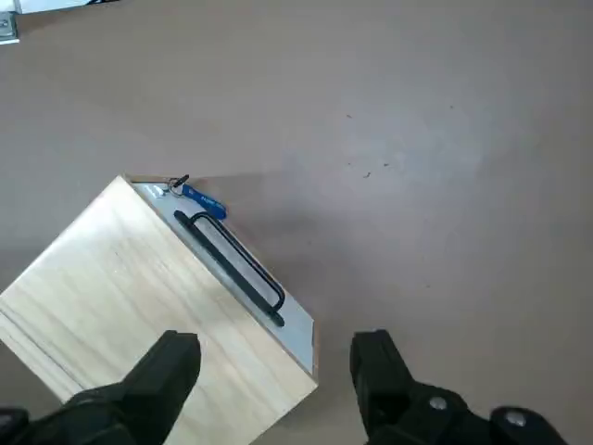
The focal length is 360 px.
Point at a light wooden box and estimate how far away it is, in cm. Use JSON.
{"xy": [126, 277], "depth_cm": 42.7}
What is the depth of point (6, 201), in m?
0.64
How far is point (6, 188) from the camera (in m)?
0.64
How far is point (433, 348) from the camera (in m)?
0.63
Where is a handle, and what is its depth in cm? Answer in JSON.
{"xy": [188, 222], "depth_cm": 46.1}
